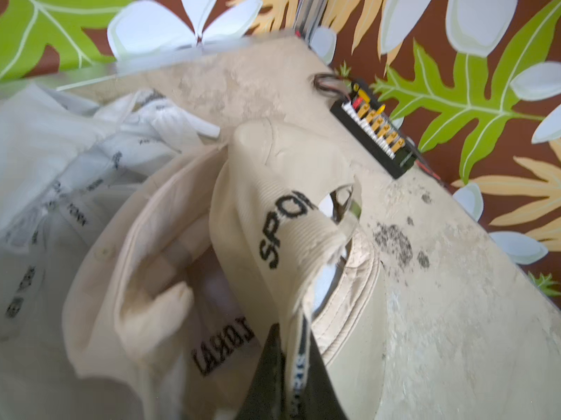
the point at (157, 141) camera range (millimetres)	224
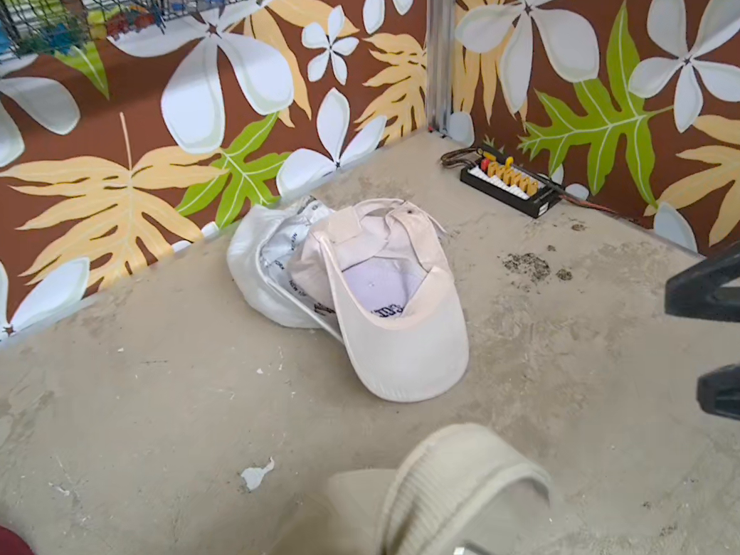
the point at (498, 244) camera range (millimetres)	622
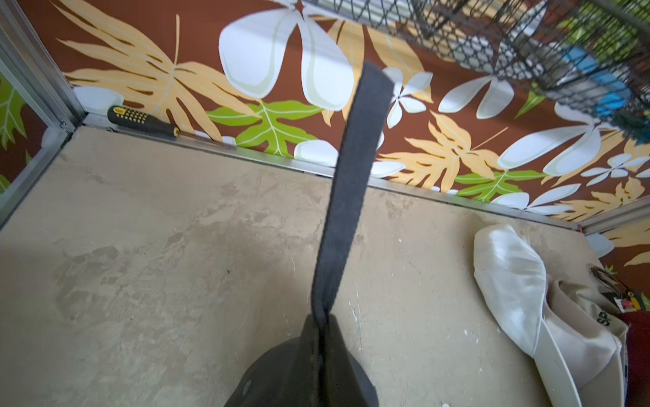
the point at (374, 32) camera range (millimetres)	272
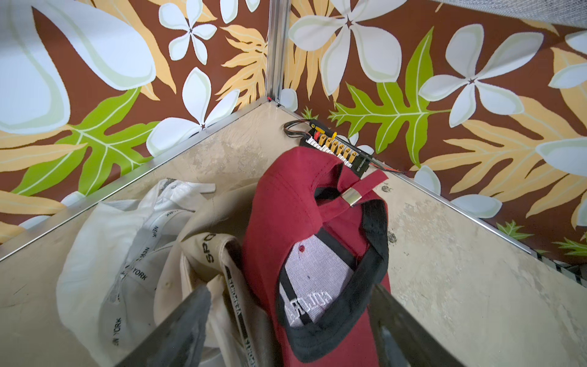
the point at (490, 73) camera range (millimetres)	314
